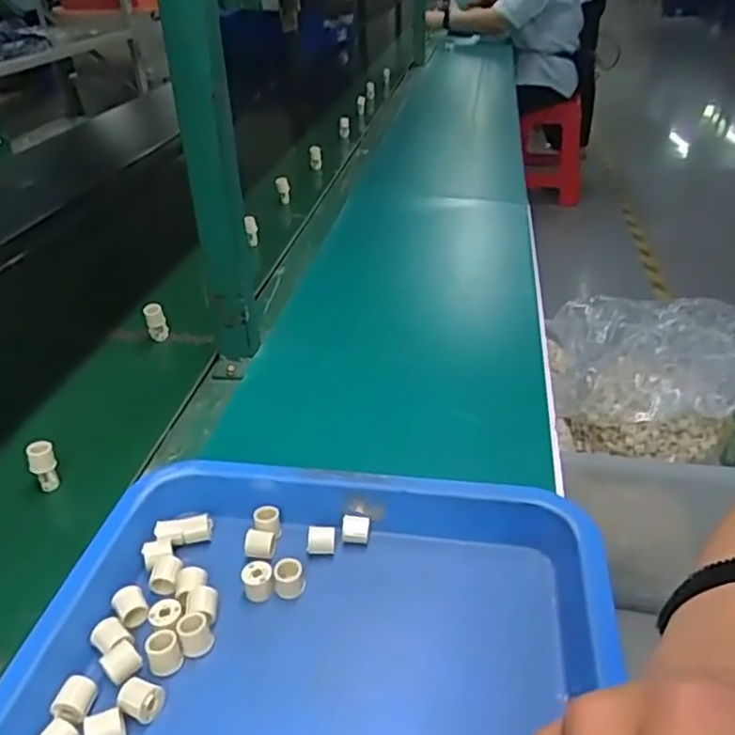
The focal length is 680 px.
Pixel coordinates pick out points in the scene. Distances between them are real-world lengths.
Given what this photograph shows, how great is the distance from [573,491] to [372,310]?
1.805 feet

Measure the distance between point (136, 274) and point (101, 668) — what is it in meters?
1.728

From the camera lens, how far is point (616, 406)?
1296 millimetres

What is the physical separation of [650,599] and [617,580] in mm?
74

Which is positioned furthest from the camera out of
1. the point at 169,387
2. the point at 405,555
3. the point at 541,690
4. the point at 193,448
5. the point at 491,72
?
the point at 491,72

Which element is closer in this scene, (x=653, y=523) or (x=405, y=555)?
(x=405, y=555)

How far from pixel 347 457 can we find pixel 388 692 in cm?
66.2

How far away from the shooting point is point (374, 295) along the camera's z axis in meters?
1.026

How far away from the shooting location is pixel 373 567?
0.479m

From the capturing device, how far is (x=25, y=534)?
53.4cm

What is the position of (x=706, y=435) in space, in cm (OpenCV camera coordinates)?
(64.0, 12.9, 127.6)

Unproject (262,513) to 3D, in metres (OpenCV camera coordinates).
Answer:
(-0.078, 0.109, 0.503)

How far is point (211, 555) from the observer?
49.2 centimetres

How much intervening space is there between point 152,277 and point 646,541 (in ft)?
4.945

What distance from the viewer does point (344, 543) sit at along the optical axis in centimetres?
49.5

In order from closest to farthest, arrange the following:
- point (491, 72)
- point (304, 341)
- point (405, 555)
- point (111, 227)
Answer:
point (405, 555)
point (304, 341)
point (111, 227)
point (491, 72)

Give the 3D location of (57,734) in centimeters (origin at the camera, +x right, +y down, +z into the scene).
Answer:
(-16.9, 20.1, 36.9)

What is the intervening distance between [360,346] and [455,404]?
180 millimetres

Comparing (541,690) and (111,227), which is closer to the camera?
(541,690)

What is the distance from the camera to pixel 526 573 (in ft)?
1.564

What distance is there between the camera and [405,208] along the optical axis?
1.092 m

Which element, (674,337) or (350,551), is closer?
(350,551)

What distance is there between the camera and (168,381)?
74.9 centimetres
